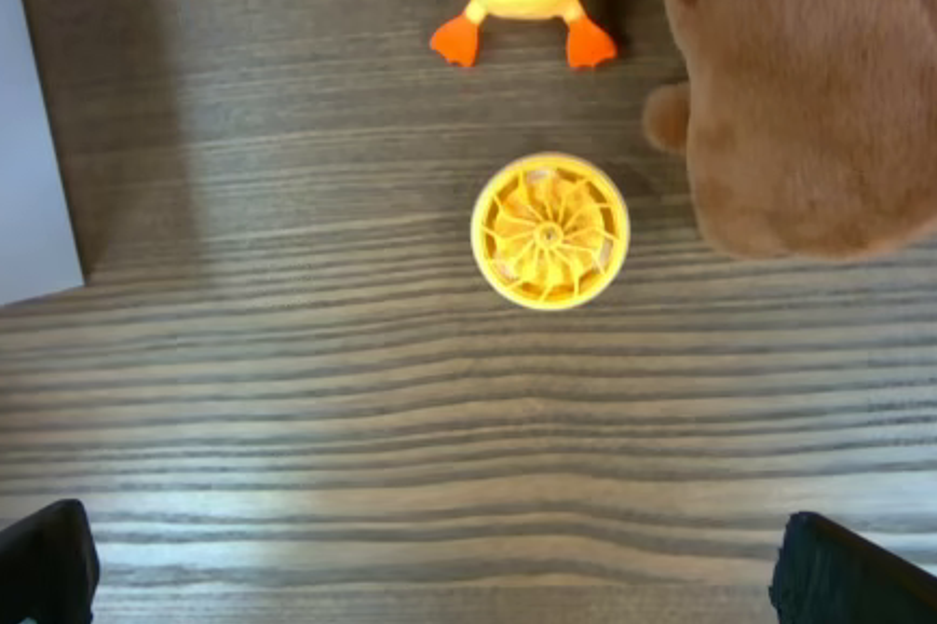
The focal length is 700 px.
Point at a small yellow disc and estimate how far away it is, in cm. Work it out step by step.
Position in the image: (551, 221)
Endpoints: (471, 232), (629, 232)
Apparent size = 629 - 471 = 158 px
True size: about 5.1 cm
Depth = focal length * true size / apparent size = 700 * 5.1 / 158 = 22.6 cm
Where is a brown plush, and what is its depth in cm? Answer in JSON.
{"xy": [864, 119], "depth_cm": 16.3}
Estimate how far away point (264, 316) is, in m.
0.272
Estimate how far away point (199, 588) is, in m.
0.295
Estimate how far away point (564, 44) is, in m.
0.242
